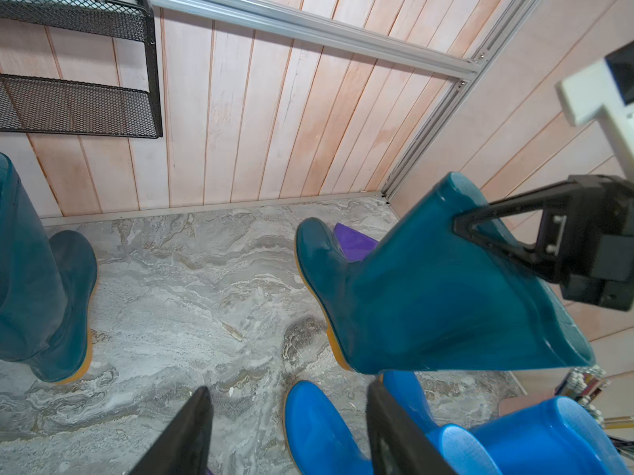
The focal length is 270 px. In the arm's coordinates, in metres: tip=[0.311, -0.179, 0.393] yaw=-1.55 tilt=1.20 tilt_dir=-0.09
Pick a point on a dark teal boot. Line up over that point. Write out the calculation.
Dark teal boot: at (432, 305)
Where the gripper would land: (214, 463)
Gap right in the picture ≈ 0.181 m
Gap up in the picture ≈ 0.108 m
Picture right, in the arm's axes = (cos(yaw), sin(yaw)) = (cos(-1.55), sin(-1.55)) = (0.021, -1.000)
Picture up, in the arm's axes = (-sin(yaw), cos(yaw)) = (1.000, 0.021)
Move = gap right × picture right + gap up × picture up = 0.181 × (0.021, -1.000) + 0.108 × (1.000, 0.021) = (0.112, -0.179) m
Target = tip + move = (0.311, -0.179) + (0.112, -0.179) = (0.423, -0.358) m
Length of the move = √(0.112² + (-0.179)²) = 0.211 m
Lined up to begin with (within 0.02 m)? 0.211 ≥ 0.02, so no
